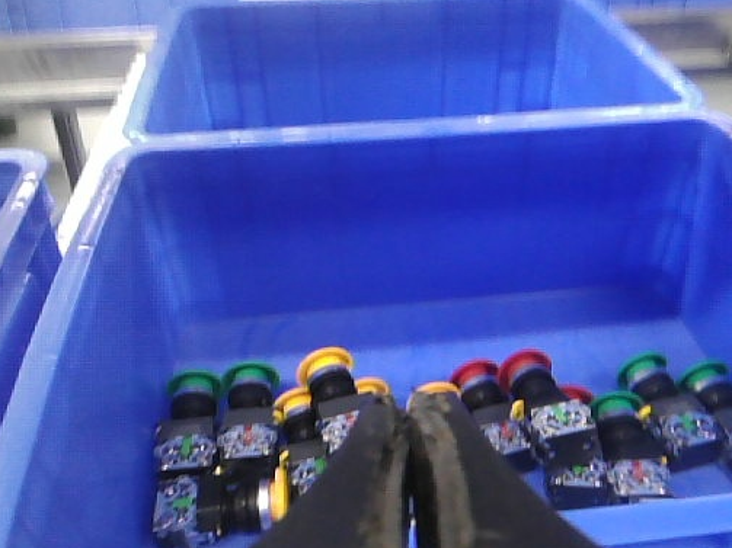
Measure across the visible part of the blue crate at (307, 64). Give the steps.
True size ≈ 42.9 cm
Edge pixels: (144, 72), (656, 54)
Apparent size = √((656 − 144)² + (72 − 54)²) = 512 px
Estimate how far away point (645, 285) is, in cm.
60.6
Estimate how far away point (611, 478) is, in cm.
43.4
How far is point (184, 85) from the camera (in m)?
0.671
